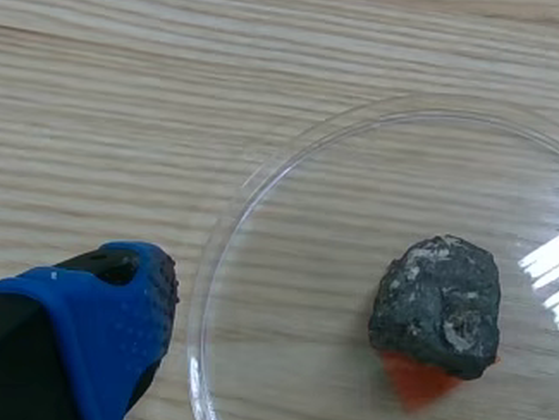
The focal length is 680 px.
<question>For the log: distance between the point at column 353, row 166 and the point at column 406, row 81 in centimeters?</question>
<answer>2.2 cm</answer>
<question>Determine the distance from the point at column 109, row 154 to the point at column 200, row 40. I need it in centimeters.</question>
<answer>3.2 cm</answer>
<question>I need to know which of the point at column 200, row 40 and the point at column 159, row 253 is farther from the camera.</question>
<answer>The point at column 200, row 40</answer>
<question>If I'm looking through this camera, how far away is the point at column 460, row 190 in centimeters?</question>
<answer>13.7 cm</answer>
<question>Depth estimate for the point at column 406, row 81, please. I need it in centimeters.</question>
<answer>14.6 cm</answer>
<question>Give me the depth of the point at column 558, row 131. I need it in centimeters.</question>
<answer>13.7 cm</answer>
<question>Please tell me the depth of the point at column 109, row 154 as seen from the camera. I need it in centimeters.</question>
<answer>15.3 cm</answer>
